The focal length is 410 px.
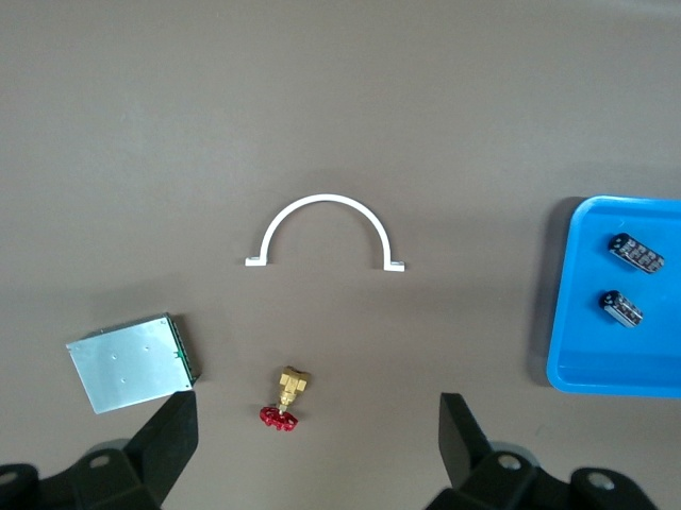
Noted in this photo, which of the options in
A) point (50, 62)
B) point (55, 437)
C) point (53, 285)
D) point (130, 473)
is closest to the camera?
point (130, 473)

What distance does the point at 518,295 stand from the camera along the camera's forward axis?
1.821 feet

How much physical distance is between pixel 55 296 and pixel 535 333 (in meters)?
0.64

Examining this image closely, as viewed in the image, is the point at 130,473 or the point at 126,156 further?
the point at 126,156

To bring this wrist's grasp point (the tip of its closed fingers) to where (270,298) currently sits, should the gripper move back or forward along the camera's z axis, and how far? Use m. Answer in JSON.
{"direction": "forward", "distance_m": 0.377}

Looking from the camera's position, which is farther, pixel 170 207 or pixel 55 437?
pixel 55 437

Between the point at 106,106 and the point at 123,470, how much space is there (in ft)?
1.69

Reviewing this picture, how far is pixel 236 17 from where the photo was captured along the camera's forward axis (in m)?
0.48

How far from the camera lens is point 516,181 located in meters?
0.53

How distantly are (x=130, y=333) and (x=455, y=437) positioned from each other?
0.48 m

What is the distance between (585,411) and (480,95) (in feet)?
1.53

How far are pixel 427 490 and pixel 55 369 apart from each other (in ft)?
1.78

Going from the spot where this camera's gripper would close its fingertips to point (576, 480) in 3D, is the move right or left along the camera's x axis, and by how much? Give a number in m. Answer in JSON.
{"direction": "right", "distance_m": 0.065}

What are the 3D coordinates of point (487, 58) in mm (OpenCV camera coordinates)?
(176, -246, 502)

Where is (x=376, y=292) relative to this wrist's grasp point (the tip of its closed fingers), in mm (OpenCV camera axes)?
(53, -19, 381)

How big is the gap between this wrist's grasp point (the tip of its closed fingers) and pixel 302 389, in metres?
0.39

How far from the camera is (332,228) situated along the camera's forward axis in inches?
20.82

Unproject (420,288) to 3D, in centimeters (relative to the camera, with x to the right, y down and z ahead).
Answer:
(10.2, 3.8, 54.7)

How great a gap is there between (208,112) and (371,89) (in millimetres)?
201

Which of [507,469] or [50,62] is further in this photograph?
[50,62]

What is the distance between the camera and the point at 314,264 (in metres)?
0.54

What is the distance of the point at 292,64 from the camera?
1.620ft

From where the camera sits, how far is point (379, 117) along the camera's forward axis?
508mm

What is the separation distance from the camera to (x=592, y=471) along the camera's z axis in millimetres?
101

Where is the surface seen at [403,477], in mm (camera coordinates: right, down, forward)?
(87, 317, 595)

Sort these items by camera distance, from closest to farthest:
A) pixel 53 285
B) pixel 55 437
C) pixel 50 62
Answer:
1. pixel 50 62
2. pixel 53 285
3. pixel 55 437

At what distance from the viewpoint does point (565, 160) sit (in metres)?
0.53
